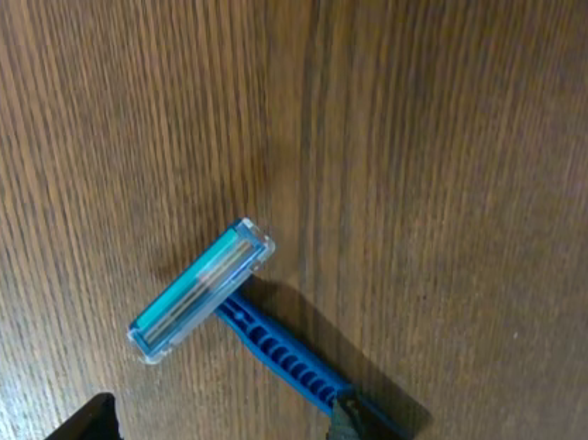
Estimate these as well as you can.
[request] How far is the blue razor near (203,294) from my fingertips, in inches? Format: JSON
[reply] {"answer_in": 1.2}
